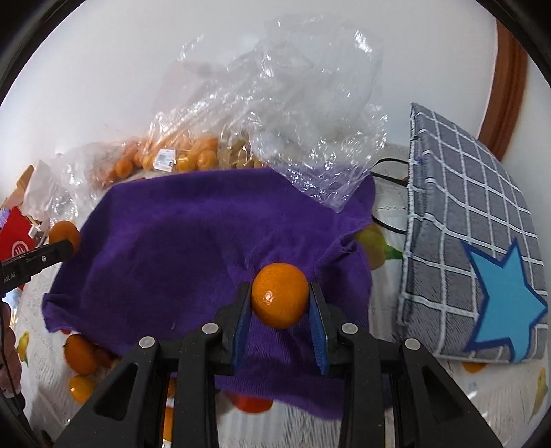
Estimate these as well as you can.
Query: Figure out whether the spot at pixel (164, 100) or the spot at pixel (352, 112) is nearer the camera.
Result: Going with the spot at pixel (352, 112).
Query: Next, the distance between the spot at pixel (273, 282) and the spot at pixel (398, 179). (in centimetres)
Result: Around 24.0 cm.
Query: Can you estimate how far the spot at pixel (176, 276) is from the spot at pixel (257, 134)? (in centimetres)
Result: approx 17.7 cm
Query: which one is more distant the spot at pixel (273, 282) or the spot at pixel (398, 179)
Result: The spot at pixel (398, 179) lies farther out.
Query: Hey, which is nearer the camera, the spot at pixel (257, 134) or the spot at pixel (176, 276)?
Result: The spot at pixel (176, 276) sits closer.
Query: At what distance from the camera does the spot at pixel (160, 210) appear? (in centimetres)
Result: 24.7 cm from the camera.
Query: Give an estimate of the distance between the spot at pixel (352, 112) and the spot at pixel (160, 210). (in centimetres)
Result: 25.4 cm or so.
